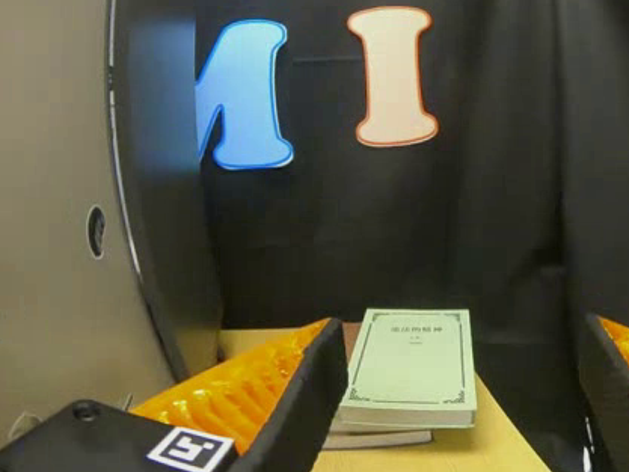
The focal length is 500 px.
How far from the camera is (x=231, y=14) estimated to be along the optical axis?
2.595ft

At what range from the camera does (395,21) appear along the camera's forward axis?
2.664 ft

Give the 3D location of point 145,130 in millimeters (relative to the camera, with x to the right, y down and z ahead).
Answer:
(-173, -106, 450)

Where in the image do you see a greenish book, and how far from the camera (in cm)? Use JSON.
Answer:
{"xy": [411, 364], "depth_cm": 60.8}

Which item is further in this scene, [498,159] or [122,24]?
[498,159]

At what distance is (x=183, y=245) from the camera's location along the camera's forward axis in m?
0.593

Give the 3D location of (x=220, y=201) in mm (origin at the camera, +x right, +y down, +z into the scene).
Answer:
(-178, -66, 900)

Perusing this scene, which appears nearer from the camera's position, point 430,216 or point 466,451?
point 466,451

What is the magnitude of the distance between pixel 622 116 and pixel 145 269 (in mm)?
746

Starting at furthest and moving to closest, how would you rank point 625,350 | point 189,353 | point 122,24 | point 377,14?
point 377,14 > point 189,353 > point 122,24 > point 625,350

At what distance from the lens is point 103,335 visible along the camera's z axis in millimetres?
372

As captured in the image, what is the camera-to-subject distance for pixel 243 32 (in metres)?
0.799

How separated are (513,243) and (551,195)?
13.8cm

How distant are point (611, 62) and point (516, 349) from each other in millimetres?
675

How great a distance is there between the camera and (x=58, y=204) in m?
0.314

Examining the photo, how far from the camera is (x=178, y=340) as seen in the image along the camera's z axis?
508mm

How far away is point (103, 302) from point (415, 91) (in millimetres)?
712

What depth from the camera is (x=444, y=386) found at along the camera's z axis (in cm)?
55.6
